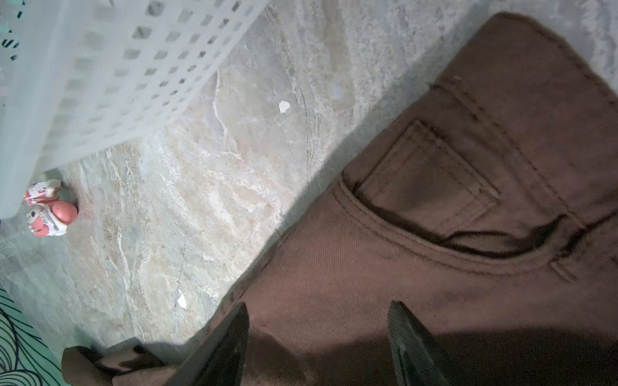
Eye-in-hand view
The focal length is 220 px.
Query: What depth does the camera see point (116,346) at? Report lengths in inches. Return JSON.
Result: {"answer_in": 14}
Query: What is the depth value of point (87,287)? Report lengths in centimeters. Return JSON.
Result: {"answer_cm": 34}
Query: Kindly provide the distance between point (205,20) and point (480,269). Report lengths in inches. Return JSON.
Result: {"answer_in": 7}
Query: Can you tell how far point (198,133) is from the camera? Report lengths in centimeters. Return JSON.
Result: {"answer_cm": 18}
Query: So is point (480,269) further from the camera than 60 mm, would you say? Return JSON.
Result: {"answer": true}
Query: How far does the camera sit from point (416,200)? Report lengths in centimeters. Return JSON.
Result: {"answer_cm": 12}
